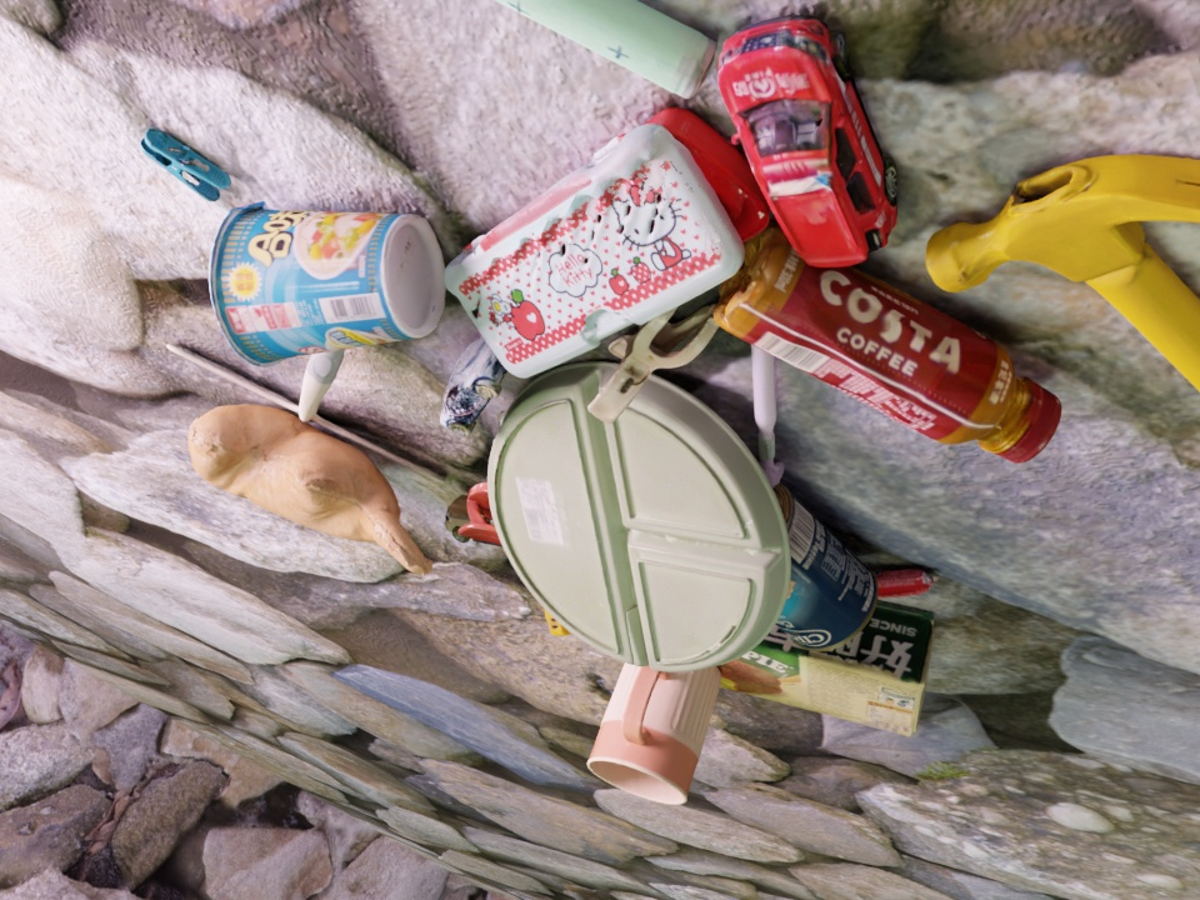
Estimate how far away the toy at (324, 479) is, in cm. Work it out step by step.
Edges: (187, 445), (430, 560)
Actual span ~ 21.3 cm
Apparent span = sqrt((430 - 187)**2 + (560 - 445)**2) = 269 px
Focal length ~ 1150 px
Distance = focal length * actual span / apparent span = 1150 * 21.3 / 269 = 91.1 cm
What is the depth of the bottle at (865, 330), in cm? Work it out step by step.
Edges: (738, 271), (1054, 436)
Actual span ~ 17.6 cm
Apparent span = sqrt((1054 - 738)**2 + (436 - 271)**2) = 356 px
Distance = focal length * actual span / apparent span = 1150 * 17.6 / 356 = 56.9 cm
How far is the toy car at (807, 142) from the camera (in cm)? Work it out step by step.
Edges: (758, 23), (858, 265)
Actual span ~ 11.1 cm
Apparent span = sqrt((858 - 758)**2 + (265 - 23)**2) = 262 px
Distance = focal length * actual span / apparent span = 1150 * 11.1 / 262 = 48.7 cm
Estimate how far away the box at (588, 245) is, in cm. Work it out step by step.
Edges: (481, 337), (742, 156)
Actual span ~ 16.3 cm
Apparent span = sqrt((742 - 481)**2 + (337 - 156)**2) = 318 px
Distance = focal length * actual span / apparent span = 1150 * 16.3 / 318 = 58.9 cm
